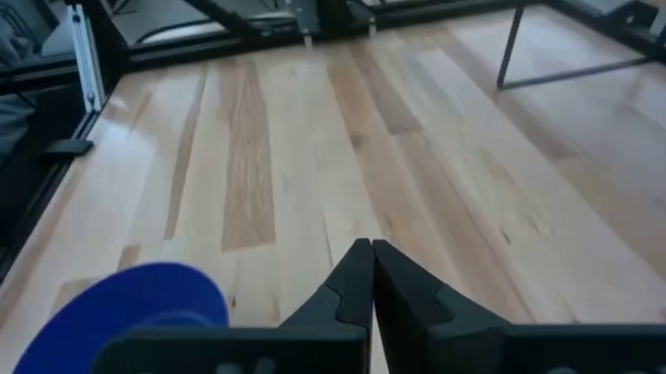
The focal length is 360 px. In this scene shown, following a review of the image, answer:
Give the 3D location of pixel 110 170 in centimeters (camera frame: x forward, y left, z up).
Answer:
(40.0, 25.0, 1.9)

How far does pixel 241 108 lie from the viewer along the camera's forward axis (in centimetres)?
46.6

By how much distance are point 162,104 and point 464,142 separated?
0.403m

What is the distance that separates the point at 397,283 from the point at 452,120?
0.356m

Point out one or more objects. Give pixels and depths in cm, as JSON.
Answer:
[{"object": "lone blue bowl", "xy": [127, 308], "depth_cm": 24.2}]

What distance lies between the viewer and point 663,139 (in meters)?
0.340

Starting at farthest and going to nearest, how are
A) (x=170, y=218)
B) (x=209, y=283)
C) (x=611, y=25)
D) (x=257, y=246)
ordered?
(x=611, y=25), (x=170, y=218), (x=257, y=246), (x=209, y=283)

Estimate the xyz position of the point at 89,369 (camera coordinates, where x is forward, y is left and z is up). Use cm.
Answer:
(22.7, 15.6, -11.7)

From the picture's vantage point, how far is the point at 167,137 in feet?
1.427

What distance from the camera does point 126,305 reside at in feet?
0.790

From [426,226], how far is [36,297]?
32.0cm

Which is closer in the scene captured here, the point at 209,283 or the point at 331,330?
the point at 331,330

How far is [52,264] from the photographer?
12.15 inches

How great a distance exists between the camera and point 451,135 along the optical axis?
0.379 meters

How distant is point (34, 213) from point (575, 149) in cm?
54.2

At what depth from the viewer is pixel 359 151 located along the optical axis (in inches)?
14.79

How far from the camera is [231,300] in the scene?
0.265m
